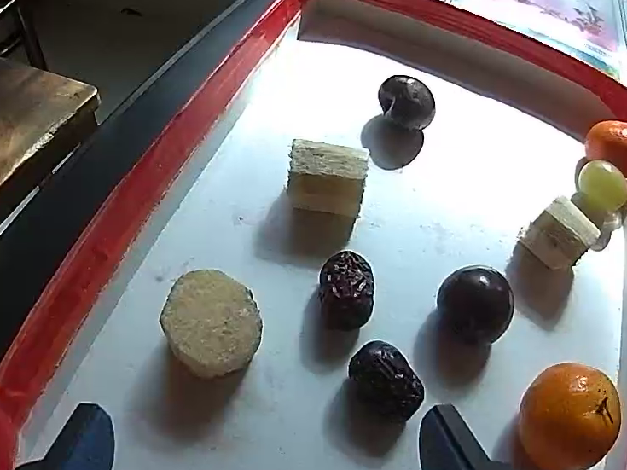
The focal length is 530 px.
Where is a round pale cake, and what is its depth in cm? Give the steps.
Position in the image: (211, 322)
Opposite edges: (192, 270), (230, 374)
Apparent size = √((230 - 192)² + (374 - 270)²) = 111 px
Real size ≈ 3.5 cm
Distance from the camera = focal length · real size / apparent size = 530 · 3.5 / 111 = 16.7 cm
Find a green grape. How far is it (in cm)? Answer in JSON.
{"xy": [602, 183], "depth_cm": 20.4}
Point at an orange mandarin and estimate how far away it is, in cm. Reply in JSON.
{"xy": [569, 415], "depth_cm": 13.9}
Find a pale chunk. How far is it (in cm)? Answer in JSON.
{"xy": [556, 234], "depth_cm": 18.0}
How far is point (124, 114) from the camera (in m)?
0.24
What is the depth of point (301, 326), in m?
0.18
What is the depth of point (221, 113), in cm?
21.9
